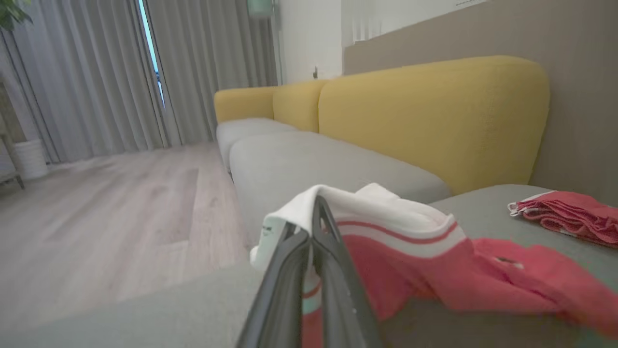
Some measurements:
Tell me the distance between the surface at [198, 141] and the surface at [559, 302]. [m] The estimated distance from the surface at [559, 302] to the surface at [198, 141] is 3.56 m.
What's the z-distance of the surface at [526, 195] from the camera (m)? The distance between the lens and the surface at [526, 195] is 0.52 m.
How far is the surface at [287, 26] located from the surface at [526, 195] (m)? A string stretched from the surface at [287, 26] to the surface at [526, 195] would measure 2.82 m.
